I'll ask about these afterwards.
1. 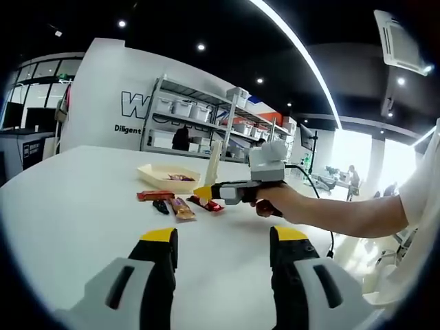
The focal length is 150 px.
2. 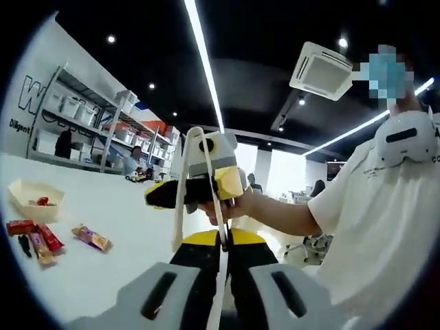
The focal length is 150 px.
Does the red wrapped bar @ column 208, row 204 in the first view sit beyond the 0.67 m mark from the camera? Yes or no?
no

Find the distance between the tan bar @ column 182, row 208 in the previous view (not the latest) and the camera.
about 0.25 m

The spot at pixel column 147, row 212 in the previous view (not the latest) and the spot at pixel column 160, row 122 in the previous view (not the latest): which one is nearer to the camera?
the spot at pixel column 147, row 212 in the previous view (not the latest)

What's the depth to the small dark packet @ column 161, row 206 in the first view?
about 0.25 m

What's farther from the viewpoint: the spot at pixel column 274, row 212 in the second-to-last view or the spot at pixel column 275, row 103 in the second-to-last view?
the spot at pixel column 275, row 103 in the second-to-last view

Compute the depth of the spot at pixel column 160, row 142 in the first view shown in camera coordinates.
about 2.12 m

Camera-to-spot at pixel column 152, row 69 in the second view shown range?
about 2.30 m

